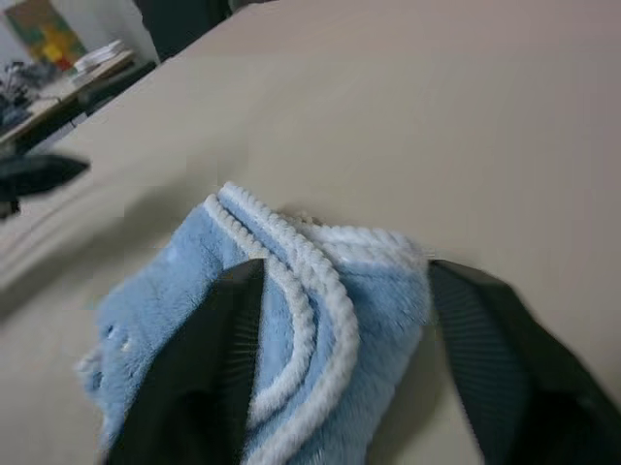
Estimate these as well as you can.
- Checking: how far is the towel seen at [164, 320] from my camera right now?
- Approx. 0.181 m.
- Please determine whether point [502, 326] is closer to the camera than point [354, 374].
- Yes.
- Does point [304, 297] lie beyond 0.2 m of the camera?
- No.
- How far from the camera would you say point [393, 392] is?
- Approx. 0.127 m.
- what is distance of point [291, 392] to the camera
- Approx. 0.127 m.
- What distance separates point [79, 300] from the camera?
- Approx. 0.261 m.
- What's the distance to point [347, 110] from the camera position?
- Approx. 0.292 m.
